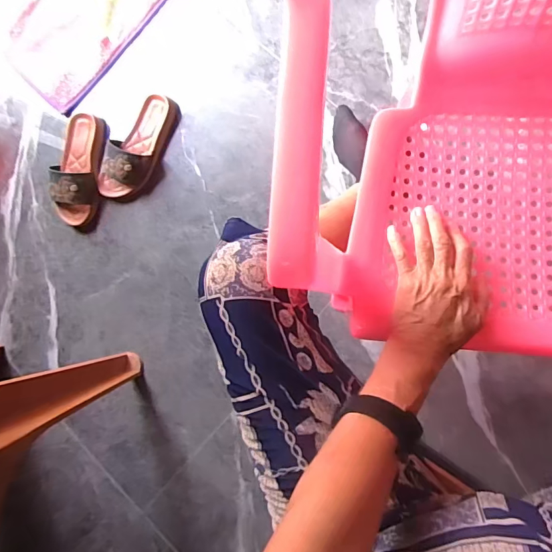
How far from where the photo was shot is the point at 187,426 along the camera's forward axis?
87.7cm

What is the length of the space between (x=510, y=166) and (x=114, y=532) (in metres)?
0.975

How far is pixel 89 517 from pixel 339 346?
60.3 cm

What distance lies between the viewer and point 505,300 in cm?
43.1

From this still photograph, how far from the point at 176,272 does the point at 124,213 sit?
0.154 meters

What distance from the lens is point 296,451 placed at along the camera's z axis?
0.433 metres

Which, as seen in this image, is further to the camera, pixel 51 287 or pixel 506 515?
pixel 51 287

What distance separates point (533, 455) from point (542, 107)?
58.6 cm

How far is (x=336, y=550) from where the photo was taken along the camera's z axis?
0.287m

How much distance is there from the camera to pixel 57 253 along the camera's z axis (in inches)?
36.42

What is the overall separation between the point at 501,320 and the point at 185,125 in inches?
27.34

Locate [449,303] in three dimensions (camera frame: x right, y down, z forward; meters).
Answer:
(0.171, 0.027, 0.405)

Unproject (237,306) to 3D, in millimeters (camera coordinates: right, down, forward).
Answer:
(-36, 29, 442)

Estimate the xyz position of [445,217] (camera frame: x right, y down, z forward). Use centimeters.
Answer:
(19.2, -6.6, 45.6)

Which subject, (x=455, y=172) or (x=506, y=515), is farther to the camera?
(x=455, y=172)

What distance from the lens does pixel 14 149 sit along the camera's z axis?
3.094 feet

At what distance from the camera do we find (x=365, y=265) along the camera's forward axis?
449mm

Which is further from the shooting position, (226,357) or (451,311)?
(226,357)

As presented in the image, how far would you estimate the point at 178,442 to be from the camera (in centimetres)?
87.5

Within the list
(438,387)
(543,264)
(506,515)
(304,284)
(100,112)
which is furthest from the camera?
(100,112)

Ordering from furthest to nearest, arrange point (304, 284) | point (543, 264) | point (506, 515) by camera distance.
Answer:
point (543, 264)
point (506, 515)
point (304, 284)

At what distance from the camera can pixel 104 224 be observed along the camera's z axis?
89.5 cm

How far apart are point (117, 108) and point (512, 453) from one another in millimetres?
985
